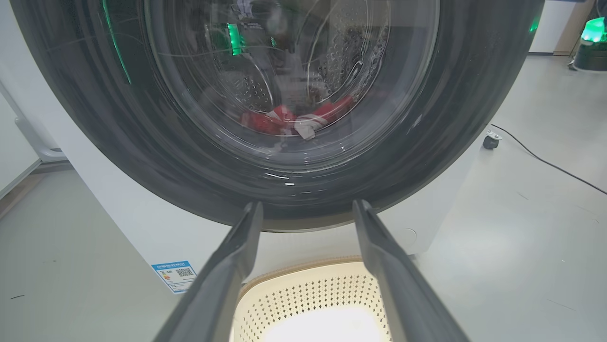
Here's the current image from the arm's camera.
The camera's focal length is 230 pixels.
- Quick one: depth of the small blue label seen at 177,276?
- About 15.5 inches
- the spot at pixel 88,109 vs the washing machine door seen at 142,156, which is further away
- The washing machine door seen at 142,156
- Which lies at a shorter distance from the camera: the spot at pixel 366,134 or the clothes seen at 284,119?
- The spot at pixel 366,134
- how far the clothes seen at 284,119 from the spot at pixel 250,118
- About 2.0 inches
